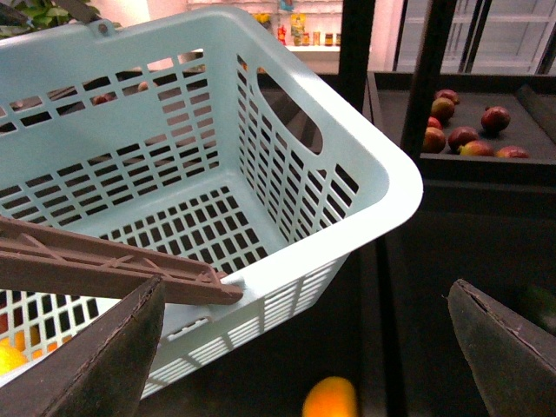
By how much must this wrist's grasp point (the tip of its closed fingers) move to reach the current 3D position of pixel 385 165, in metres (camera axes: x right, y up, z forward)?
(0.053, 0.049, 0.097)

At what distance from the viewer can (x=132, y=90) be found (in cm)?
34.5

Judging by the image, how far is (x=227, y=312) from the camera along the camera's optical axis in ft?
0.511

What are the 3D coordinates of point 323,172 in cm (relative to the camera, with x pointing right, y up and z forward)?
(3.7, 3.3, 28.0)

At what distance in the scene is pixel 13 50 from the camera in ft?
0.900

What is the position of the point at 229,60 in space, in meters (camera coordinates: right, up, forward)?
(-0.049, 0.153, 0.346)

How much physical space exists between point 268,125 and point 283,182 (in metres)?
0.057

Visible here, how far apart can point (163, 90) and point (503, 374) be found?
0.354 meters

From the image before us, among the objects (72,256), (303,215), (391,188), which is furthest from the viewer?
(303,215)

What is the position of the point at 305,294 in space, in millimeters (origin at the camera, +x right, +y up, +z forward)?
(22, -66, 279)

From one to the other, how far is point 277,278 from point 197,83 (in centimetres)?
28.1

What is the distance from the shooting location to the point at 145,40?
1.024 feet

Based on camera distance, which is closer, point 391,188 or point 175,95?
point 391,188

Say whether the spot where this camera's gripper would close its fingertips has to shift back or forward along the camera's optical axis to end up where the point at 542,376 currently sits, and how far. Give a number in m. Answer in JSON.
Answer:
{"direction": "back", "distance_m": 0.032}

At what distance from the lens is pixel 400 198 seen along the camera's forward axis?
18.2cm

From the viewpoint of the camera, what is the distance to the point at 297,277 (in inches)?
6.17

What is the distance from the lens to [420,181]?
0.620ft

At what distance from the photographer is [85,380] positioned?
0.212 feet

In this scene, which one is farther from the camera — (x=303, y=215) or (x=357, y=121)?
(x=303, y=215)

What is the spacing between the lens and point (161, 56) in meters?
0.327

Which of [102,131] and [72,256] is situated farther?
[102,131]

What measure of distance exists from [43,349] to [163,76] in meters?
0.291

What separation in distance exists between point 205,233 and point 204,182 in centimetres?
7.4

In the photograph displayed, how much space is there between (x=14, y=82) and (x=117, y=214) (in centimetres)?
16.9

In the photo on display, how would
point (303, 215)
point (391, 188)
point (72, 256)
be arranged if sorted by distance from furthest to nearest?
1. point (303, 215)
2. point (391, 188)
3. point (72, 256)

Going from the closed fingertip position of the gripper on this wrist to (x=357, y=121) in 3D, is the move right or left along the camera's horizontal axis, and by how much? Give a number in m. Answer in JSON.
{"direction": "right", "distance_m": 0.044}

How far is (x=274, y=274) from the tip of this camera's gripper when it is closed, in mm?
58
